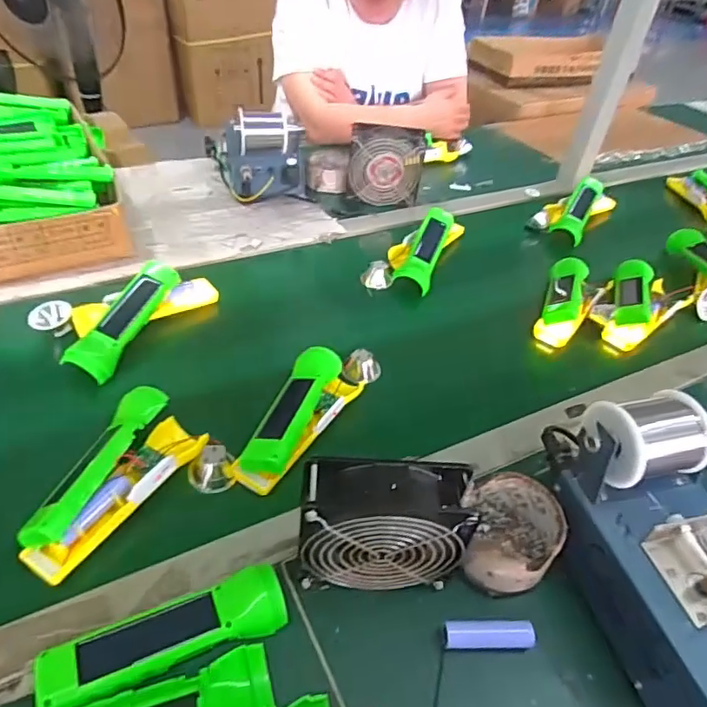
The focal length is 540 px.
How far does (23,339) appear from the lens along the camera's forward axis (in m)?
0.72

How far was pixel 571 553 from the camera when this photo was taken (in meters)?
0.43

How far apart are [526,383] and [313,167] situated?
51.2 cm

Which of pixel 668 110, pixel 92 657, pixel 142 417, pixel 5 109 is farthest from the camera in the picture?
pixel 668 110

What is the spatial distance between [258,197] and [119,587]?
62.9 centimetres

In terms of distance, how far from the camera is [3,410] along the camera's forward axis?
2.250ft

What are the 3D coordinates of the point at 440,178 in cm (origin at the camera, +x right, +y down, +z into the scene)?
(17.4, -35.0, 107.8)

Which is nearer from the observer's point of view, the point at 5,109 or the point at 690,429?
the point at 690,429

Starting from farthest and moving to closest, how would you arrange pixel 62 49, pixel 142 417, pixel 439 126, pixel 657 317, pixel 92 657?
1. pixel 62 49
2. pixel 439 126
3. pixel 657 317
4. pixel 142 417
5. pixel 92 657

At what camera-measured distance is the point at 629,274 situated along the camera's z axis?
0.78 metres

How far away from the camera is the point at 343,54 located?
43.08 inches

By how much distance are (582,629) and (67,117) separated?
100.0cm

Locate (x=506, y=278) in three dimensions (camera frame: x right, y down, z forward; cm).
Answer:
(24.5, -12.0, 86.6)

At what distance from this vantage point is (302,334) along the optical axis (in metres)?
0.96

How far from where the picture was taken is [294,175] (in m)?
0.86

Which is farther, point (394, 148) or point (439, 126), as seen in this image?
point (439, 126)

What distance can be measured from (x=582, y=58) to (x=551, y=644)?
145.2 centimetres

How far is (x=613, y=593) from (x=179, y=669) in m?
0.31

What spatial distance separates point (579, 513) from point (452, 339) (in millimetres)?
510

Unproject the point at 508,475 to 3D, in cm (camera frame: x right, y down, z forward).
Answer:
(13.1, 10.3, 45.9)

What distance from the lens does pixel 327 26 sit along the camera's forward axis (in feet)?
3.49

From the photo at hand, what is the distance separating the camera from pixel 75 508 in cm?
41.4

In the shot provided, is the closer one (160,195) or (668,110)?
(160,195)
